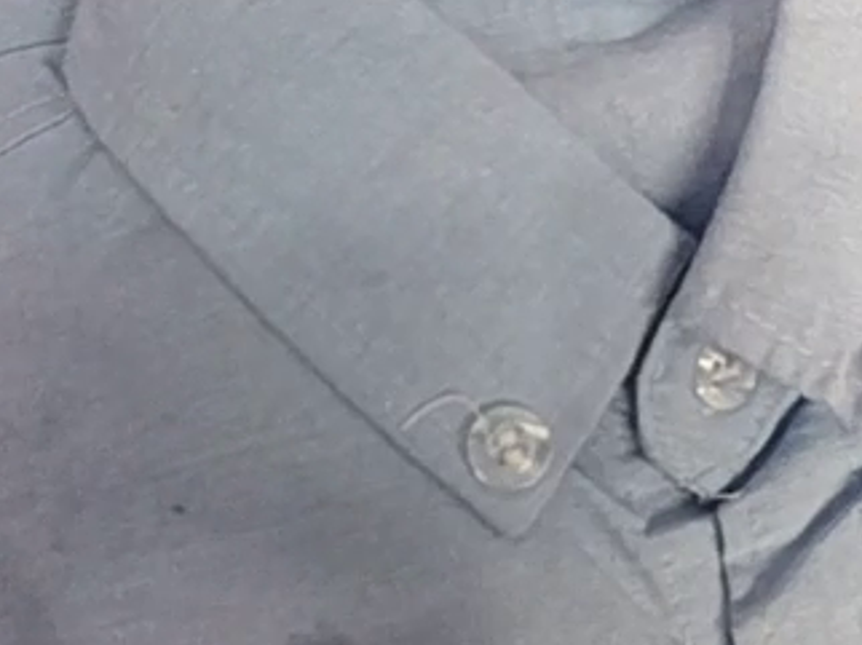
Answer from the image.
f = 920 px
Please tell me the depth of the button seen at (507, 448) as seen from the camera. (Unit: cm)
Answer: It's roughly 12.3 centimetres from the lens.
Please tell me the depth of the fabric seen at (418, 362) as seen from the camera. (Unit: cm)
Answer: It's roughly 12.3 centimetres from the lens.
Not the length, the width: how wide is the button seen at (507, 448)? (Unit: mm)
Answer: My estimate is 11 millimetres.
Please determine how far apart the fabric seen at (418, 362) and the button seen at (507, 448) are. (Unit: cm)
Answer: My estimate is 1.7 centimetres.
